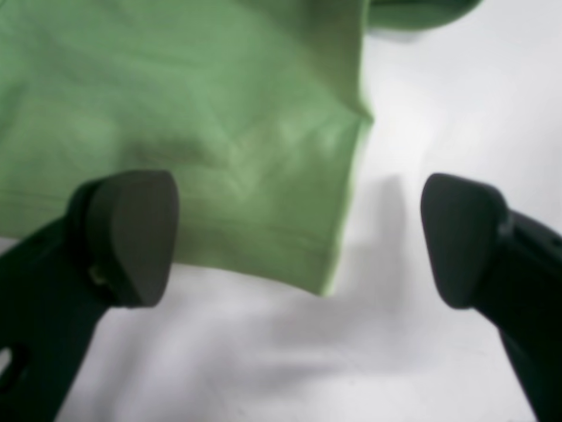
Input: What's the distance to the spot at pixel column 366, row 52 from the camera position? Reply in plain English.
Output: Approximately 12.1 centimetres.
Input: What's the distance to the spot at pixel column 77, row 327 from the camera position? Reply in plain English.
Output: Approximately 6.8 centimetres.
Input: What's the distance to the spot at pixel column 216, row 115 from the camera position? Reply in plain English.
Output: Approximately 13.2 centimetres.
Input: What's the distance to the spot at pixel column 85, row 404 from the camera position? Reply in plain English.
Output: Approximately 16.0 centimetres.
Input: What's the distance to the spot at pixel column 153, row 400 from the camera position? Reply in plain English.
Output: Approximately 15.7 centimetres.
Input: What's the distance to the spot at pixel column 257, row 106 from the camera position? Reply in plain English.
Output: Approximately 13.0 centimetres.
